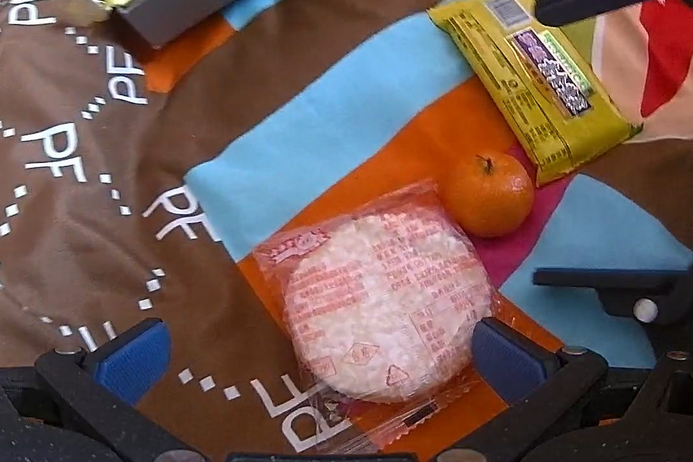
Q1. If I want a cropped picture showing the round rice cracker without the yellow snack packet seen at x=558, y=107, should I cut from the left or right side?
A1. Right.

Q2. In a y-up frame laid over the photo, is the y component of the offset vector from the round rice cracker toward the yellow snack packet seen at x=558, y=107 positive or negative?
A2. Positive.

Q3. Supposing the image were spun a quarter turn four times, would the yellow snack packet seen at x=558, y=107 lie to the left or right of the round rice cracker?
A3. Right.

